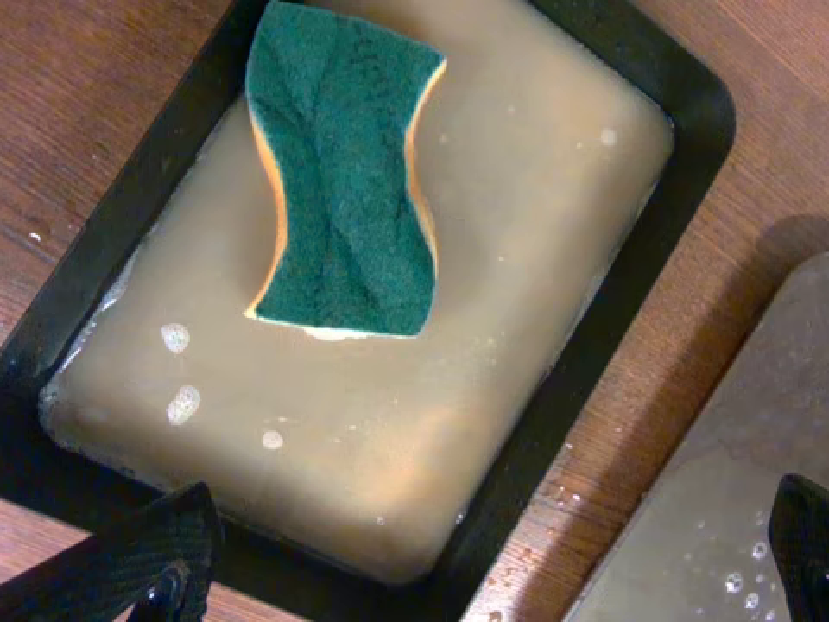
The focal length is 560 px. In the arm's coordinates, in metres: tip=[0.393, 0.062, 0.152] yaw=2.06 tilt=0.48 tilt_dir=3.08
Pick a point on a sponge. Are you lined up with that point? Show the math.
Sponge: at (342, 76)
Going straight down, the gripper lands at: (402, 371)
Error right in the image ≈ -0.025 m
Error up in the image ≈ 0.113 m
Image right, in the arm's axes = (cos(yaw), sin(yaw)) = (cos(2.06), sin(2.06)) = (-0.470, 0.883)
Image up, in the arm's axes = (-sin(yaw), cos(yaw)) = (-0.883, -0.470)
Move = error right * image right + error up * image up = -0.025 * (-0.470, 0.883) + 0.113 * (-0.883, -0.470) = (-0.088, -0.075) m
Target = tip + move = (0.393, 0.062) + (-0.088, -0.075) = (0.305, -0.013) m
Distance to move = sqrt((-0.088)^2 + (-0.075)^2) = 0.116 m
Lined up (within 0.02 m)? 0.116 >= 0.02, so no
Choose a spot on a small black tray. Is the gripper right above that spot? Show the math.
Small black tray: at (35, 474)
Going straight down, the gripper lands at: (402, 371)
Error right in the image ≈ -0.130 m
Error up in the image ≈ -0.028 m
Image right, in the arm's axes = (cos(yaw), sin(yaw)) = (cos(2.06), sin(2.06)) = (-0.470, 0.883)
Image up, in the arm's axes = (-sin(yaw), cos(yaw)) = (-0.883, -0.470)
Move = error right * image right + error up * image up = -0.130 * (-0.470, 0.883) + (-0.028) * (-0.883, -0.470) = (0.086, -0.102) m
Target = tip + move = (0.393, 0.062) + (0.086, -0.102) = (0.479, -0.040) m
Distance to move = sqrt(0.086^2 + (-0.102)^2) = 0.133 m
Lined up (within 0.02 m)? 0.133 >= 0.02, so no
